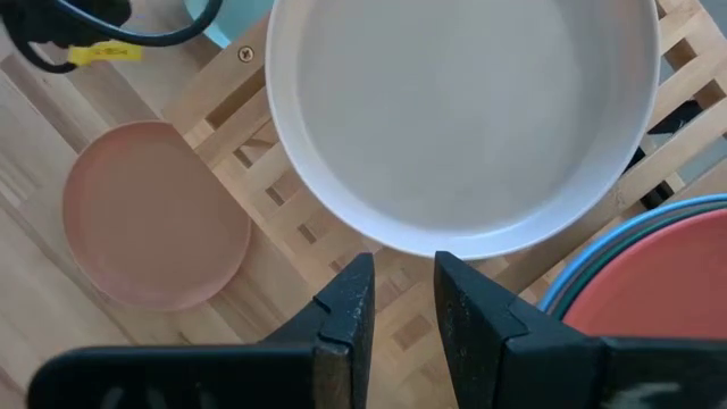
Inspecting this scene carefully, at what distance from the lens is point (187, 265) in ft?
1.253

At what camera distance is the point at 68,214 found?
364 mm

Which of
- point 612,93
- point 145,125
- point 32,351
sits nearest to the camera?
point 612,93

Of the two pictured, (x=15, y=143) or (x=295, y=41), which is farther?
(x=15, y=143)

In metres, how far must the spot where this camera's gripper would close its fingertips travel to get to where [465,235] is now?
0.098

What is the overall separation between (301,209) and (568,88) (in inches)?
6.21

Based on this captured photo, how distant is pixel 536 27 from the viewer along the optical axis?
0.629 feet

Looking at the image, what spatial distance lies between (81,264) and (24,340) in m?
0.115

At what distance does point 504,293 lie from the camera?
0.077 meters

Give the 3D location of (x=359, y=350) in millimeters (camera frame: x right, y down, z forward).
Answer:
(-2, 27, 68)

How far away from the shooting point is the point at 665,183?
8.05 inches

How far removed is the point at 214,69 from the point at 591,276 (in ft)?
0.710

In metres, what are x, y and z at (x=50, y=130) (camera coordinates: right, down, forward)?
(-0.324, -0.077, 0.369)

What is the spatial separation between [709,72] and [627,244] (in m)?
0.111

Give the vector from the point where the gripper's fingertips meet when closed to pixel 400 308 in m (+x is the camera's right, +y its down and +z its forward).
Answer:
(0.007, 0.040, 0.100)

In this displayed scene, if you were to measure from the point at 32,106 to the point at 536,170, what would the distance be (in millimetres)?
469

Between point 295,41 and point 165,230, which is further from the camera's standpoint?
point 165,230

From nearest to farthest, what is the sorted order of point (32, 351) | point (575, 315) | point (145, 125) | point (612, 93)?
point (575, 315) → point (612, 93) → point (145, 125) → point (32, 351)

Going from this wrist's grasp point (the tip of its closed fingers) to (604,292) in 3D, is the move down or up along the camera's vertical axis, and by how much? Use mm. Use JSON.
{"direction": "down", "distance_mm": 23}

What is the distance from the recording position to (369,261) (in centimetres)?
9.5

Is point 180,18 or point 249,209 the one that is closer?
point 249,209

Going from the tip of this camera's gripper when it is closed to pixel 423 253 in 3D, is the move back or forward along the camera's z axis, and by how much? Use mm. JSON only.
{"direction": "forward", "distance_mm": 77}

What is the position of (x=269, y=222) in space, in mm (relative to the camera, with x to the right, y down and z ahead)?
(-56, 9, 205)

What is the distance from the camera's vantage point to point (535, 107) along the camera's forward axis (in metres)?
0.196

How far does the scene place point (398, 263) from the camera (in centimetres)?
20.6

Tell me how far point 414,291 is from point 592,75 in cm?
15.1

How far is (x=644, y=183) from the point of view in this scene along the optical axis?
7.81 inches
